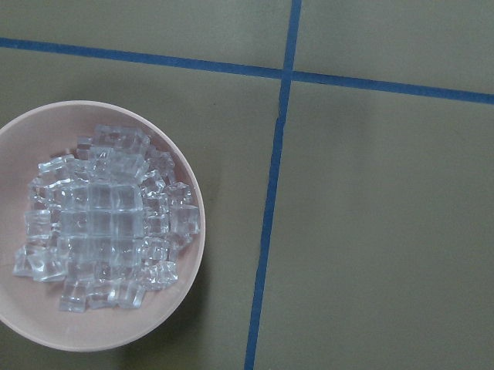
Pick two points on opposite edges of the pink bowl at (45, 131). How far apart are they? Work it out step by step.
Physical size ≈ 19.6 cm
Edge pixels: (102, 103), (102, 349)
Size in pixels = 349 - 103 = 246 px
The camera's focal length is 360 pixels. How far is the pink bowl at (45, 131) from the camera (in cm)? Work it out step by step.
Distance = focal length * physical size / size in pixels = 360 * 19.6 / 246 = 28.7 cm
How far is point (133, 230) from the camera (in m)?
0.32
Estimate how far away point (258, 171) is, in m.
0.38
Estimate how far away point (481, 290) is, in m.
0.37
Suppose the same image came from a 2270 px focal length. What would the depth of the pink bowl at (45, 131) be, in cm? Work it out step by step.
Distance = focal length * physical size / size in pixels = 2270 * 19.6 / 246 = 180.9 cm
